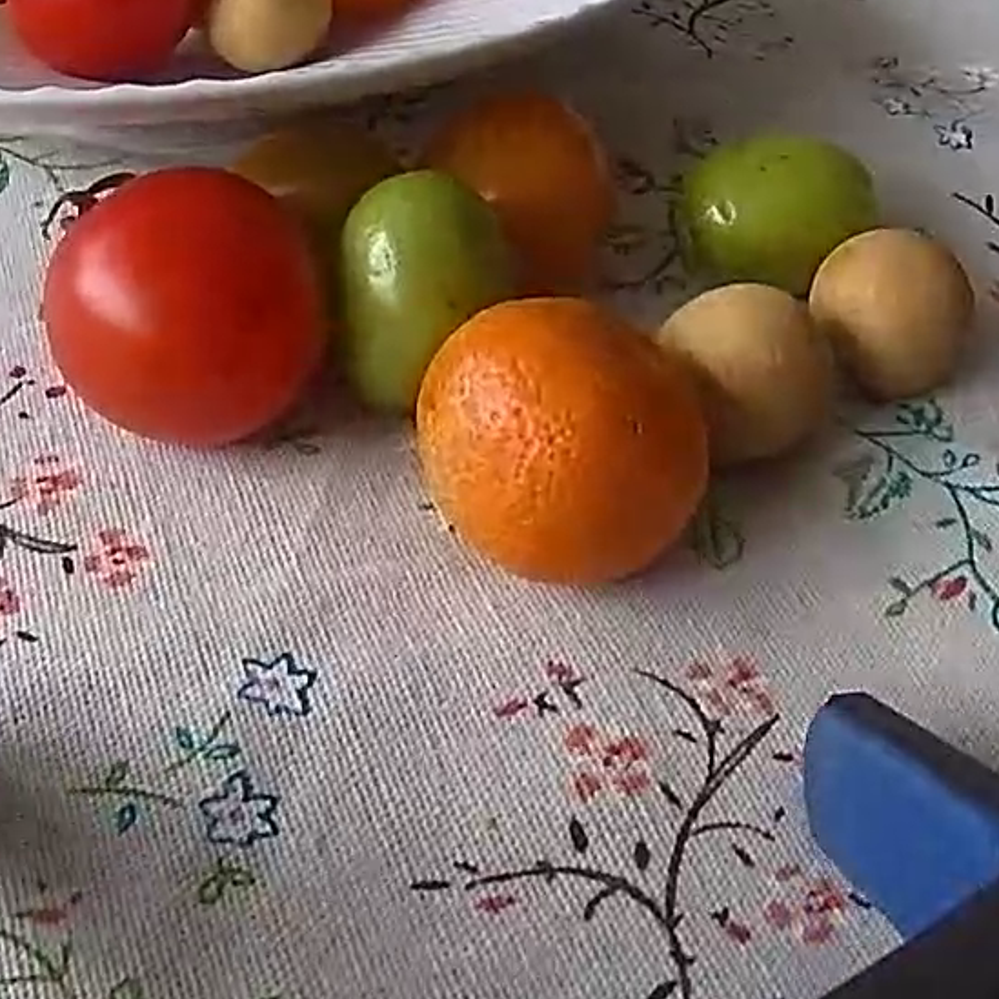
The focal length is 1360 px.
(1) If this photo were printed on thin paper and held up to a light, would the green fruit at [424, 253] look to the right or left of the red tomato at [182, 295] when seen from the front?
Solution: right
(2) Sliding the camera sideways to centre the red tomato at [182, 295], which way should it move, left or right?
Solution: left
